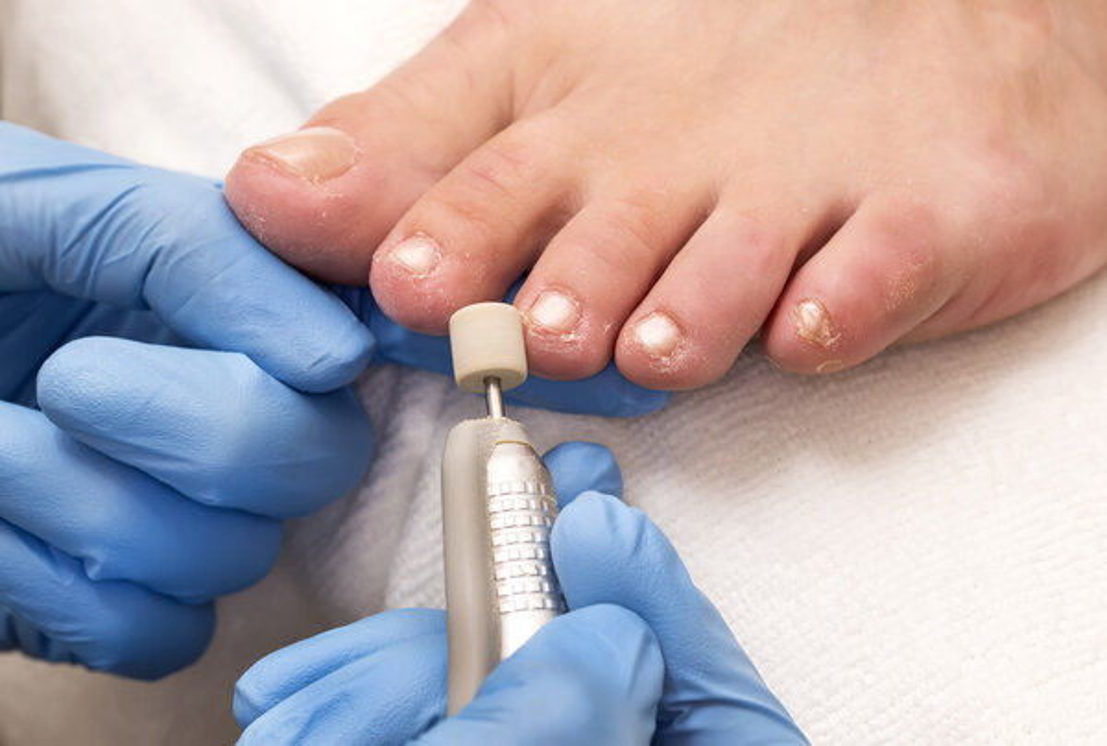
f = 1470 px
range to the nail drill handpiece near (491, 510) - 8.8 inches
